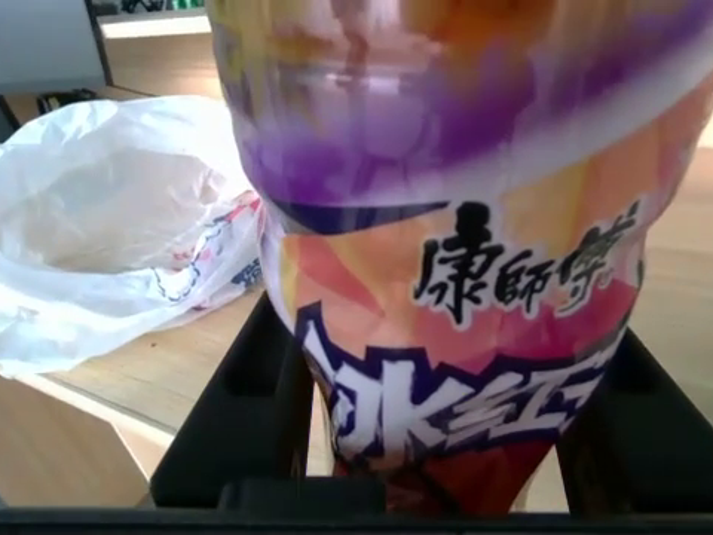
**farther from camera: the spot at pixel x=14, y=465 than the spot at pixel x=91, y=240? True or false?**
True

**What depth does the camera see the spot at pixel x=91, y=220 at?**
Approximately 51.9 centimeters

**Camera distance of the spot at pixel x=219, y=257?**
Approximately 37.5 centimeters

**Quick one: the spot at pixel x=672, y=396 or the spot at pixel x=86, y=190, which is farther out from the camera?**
The spot at pixel x=86, y=190

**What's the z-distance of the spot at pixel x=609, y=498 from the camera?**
Approximately 6.9 centimeters

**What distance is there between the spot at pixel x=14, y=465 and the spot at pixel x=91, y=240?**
Approximately 84.1 centimeters

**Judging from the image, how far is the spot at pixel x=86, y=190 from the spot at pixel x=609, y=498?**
Approximately 55.6 centimeters

